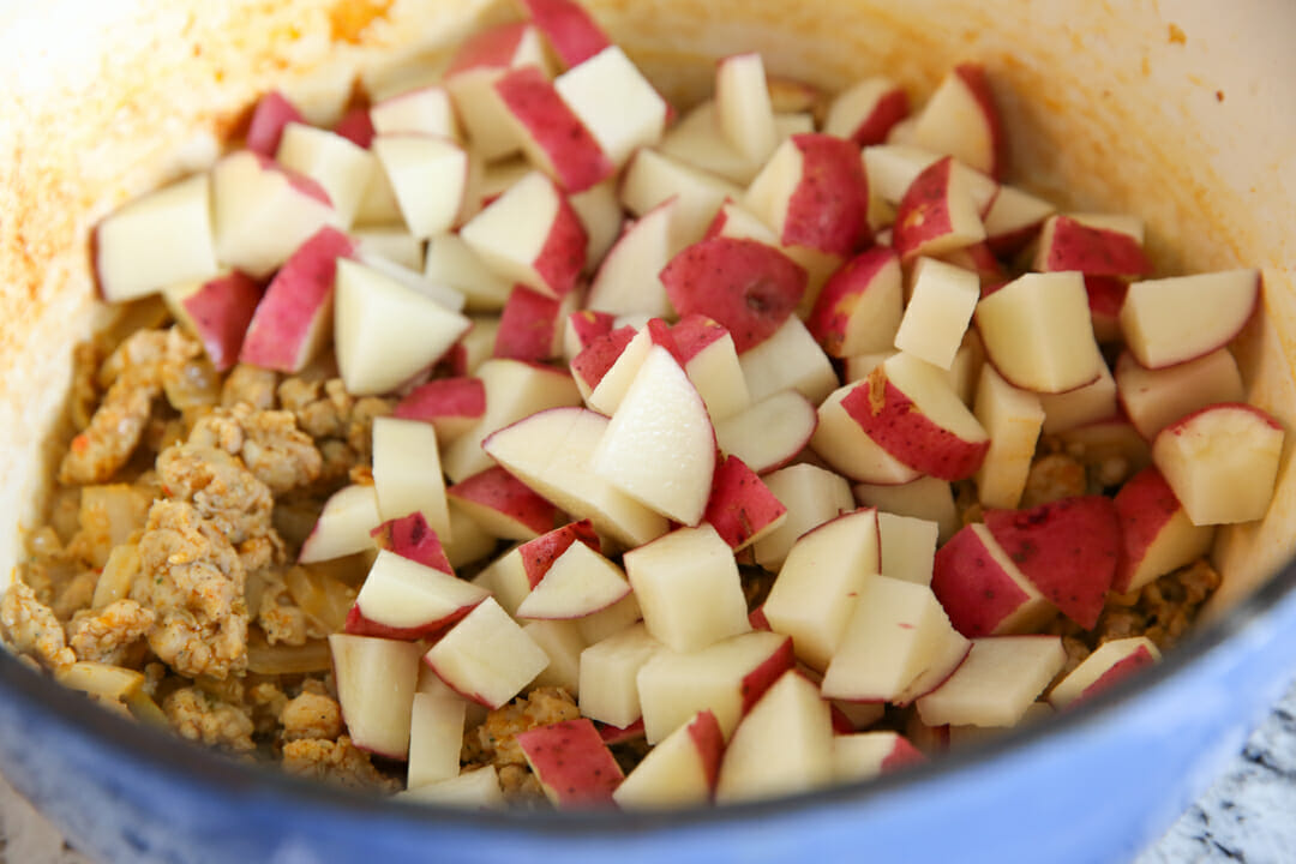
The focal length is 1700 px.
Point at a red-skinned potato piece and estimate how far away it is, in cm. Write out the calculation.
Location: (916, 421)
Edges: (865, 378), (981, 466)
Span in pixels = √((981 − 865)² + (466 − 378)²) = 146 px
Actual span ≈ 2.4 cm
Depth = focal length × actual span / span in pixels = 1700 × 2.4 / 146 = 27.9 cm
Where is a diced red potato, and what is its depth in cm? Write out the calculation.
Location: (823, 585)
Edges: (797, 658), (861, 509)
Span in pixels = √((861 − 797)² + (658 − 509)²) = 162 px
Actual span ≈ 2.5 cm
Depth = focal length × actual span / span in pixels = 1700 × 2.5 / 162 = 26.2 cm
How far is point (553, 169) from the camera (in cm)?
33.4
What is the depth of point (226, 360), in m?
0.32
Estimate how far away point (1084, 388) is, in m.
0.29
